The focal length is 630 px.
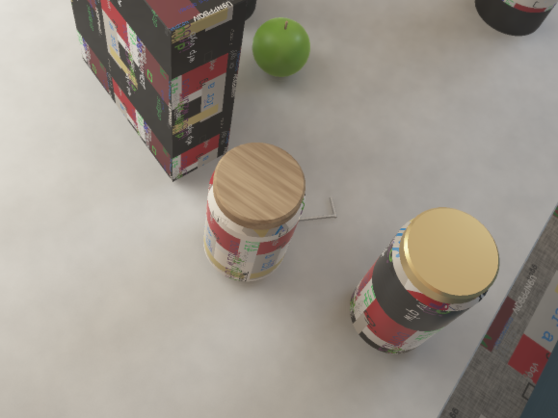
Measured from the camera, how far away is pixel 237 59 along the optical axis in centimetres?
50.4

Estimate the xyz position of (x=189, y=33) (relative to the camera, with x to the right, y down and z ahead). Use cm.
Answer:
(-6.3, -12.3, 43.6)

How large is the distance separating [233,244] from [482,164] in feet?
1.04

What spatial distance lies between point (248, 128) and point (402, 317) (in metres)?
0.27

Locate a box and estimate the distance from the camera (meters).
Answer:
(163,50), 0.451 meters

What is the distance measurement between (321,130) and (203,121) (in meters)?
0.16

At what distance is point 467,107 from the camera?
27.81 inches

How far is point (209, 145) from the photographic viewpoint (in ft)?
1.96

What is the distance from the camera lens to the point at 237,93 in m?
0.67

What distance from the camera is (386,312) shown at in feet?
1.62

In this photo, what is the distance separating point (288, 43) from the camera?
25.19 inches

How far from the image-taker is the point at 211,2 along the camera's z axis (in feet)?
1.45

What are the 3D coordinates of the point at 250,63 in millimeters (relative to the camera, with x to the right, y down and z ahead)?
(-32, -162, 690)

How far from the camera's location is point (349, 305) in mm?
580

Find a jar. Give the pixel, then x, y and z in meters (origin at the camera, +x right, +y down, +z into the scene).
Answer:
[252,210], at (-0.020, 0.001, 0.468)
